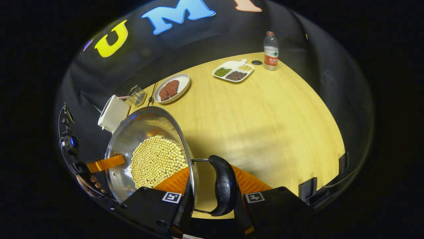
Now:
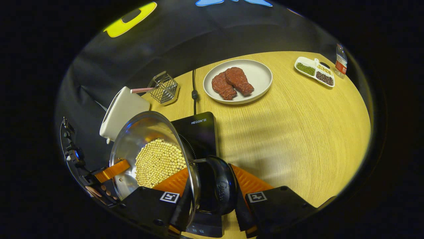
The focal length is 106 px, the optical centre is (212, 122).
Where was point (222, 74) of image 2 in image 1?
[165, 85]
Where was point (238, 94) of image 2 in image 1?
[169, 97]
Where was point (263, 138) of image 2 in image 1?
hidden
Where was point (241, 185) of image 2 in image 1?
on the gripper
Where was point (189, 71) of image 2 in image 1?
[152, 84]
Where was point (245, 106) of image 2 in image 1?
[171, 104]
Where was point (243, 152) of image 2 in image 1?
hidden
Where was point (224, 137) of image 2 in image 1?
hidden
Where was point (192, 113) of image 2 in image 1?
hidden
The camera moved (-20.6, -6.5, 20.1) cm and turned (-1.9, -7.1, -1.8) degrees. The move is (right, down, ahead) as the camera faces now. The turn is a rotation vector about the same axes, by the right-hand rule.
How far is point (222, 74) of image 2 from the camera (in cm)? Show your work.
In image 1: (165, 85)
Lens distortion: too large to triangulate
Estimated depth ≈ 30.5 cm
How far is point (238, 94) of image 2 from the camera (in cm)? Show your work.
In image 1: (169, 97)
Lens distortion: too large to triangulate
Estimated depth ≈ 26.9 cm
